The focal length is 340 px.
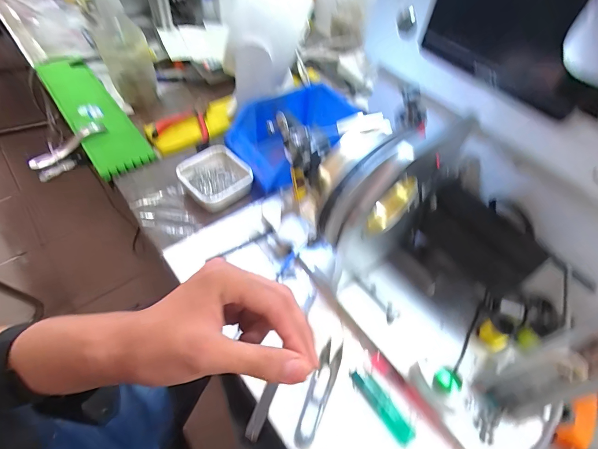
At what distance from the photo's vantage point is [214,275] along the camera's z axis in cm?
21.6

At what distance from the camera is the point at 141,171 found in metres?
0.515

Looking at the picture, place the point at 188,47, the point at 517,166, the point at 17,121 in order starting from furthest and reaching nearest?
1. the point at 17,121
2. the point at 188,47
3. the point at 517,166

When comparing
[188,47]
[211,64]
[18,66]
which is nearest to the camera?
[211,64]

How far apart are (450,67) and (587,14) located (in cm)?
11.4

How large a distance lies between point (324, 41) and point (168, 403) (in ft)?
2.359

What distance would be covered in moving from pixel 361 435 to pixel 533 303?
0.226m

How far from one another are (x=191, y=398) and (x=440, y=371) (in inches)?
14.30

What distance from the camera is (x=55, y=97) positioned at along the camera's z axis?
0.621 m

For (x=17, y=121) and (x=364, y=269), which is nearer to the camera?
(x=364, y=269)

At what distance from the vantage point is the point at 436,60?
31.0 centimetres

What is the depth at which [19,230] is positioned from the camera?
166.8 centimetres

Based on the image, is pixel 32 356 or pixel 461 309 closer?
pixel 32 356

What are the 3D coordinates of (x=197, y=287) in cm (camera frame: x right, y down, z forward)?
(-6.3, 3.9, 21.3)

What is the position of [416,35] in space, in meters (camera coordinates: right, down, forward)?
(0.105, -0.169, 0.305)

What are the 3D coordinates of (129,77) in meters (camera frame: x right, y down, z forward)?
(-0.289, -0.251, 0.583)

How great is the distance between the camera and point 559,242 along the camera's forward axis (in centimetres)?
33.3

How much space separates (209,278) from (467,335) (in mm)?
291

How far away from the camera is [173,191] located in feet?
1.599

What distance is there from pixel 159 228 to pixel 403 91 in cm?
34.1

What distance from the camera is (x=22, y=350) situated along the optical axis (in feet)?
0.770

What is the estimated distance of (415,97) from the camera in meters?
0.278
